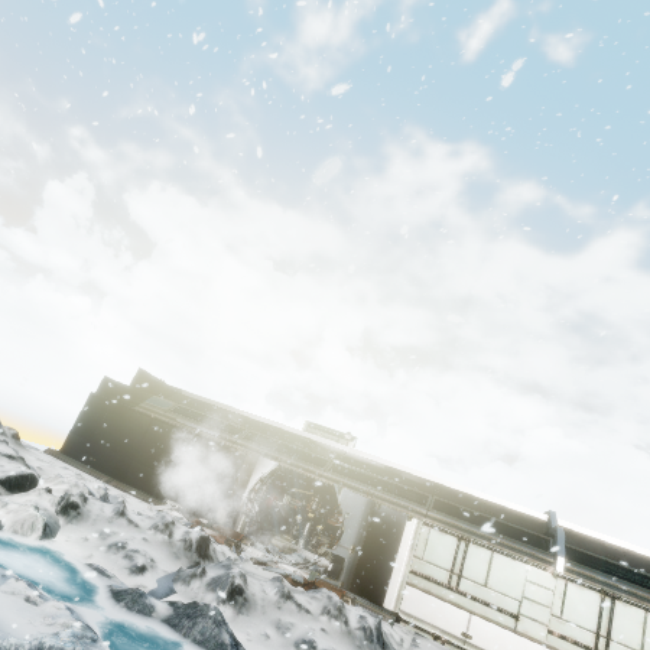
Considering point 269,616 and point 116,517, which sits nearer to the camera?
point 269,616

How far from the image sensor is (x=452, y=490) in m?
17.2

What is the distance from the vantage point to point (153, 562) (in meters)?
10.5

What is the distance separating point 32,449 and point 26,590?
11.9 metres

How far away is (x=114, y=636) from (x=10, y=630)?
2.15m

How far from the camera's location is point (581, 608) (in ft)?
41.7

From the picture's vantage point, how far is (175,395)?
2131 centimetres

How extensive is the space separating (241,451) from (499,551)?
8.81 m

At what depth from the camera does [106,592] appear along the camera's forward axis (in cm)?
861

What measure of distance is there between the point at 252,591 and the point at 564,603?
27.6ft

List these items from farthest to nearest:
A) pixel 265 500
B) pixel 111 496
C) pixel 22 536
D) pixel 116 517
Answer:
pixel 265 500 > pixel 111 496 > pixel 116 517 > pixel 22 536

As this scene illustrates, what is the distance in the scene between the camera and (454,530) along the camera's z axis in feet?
47.1

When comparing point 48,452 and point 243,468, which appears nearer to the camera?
point 243,468

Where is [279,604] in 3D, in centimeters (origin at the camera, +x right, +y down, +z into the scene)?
(-111, 650, 1048)

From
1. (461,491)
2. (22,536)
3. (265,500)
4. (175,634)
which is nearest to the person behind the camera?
(175,634)

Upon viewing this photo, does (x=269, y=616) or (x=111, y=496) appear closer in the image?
(x=269, y=616)

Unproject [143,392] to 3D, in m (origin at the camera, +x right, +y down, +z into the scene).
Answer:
(-8.23, 3.12, 19.98)

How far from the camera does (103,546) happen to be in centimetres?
1052

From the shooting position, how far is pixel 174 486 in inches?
651

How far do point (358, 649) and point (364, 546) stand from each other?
4.34 m

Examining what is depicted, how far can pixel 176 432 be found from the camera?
17475 millimetres

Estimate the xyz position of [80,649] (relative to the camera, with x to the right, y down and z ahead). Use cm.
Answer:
(-291, 385, 512)

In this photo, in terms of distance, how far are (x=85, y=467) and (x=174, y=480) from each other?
364cm
